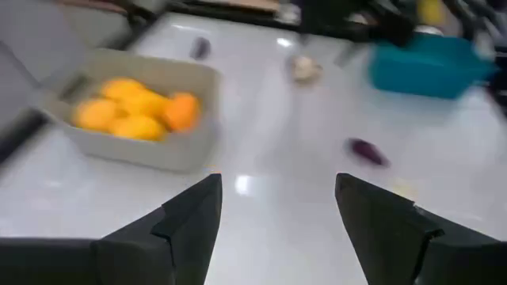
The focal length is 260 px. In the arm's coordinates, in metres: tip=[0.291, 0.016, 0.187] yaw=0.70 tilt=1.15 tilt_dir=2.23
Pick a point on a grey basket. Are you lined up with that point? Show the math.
Grey basket: pixel (183, 146)
Where the gripper would land if lowered vertically: below the picture
Offset right in the picture: about -0.083 m
Offset up in the picture: about 0.145 m
Picture right, in the arm's axes = (cos(yaw), sin(yaw)) = (cos(0.70), sin(0.70)) = (0.765, 0.644)
Picture up, in the arm's axes = (-sin(yaw), cos(yaw)) = (-0.644, 0.765)
Move = offset right * picture right + offset up * picture up = -0.083 * (0.765, 0.644) + 0.145 * (-0.644, 0.765) = (-0.157, 0.057) m
Goal = tip + move = (0.291, 0.016) + (-0.157, 0.057) = (0.134, 0.073) m
Distance to move = sqrt((-0.157)^2 + 0.057^2) = 0.167 m
Lined up (within 0.02 m)? 0.167 >= 0.02, so no
